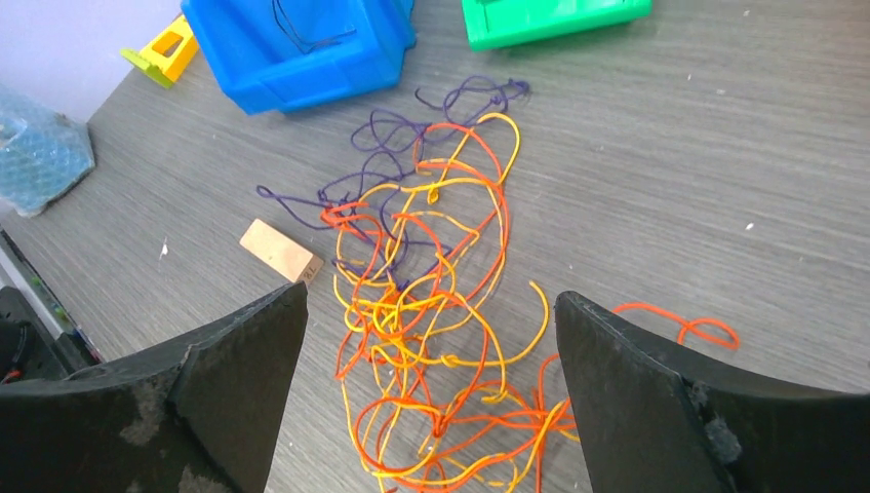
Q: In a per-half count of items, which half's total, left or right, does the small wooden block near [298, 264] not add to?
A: Right.
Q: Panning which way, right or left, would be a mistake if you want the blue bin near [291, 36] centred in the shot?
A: Right.
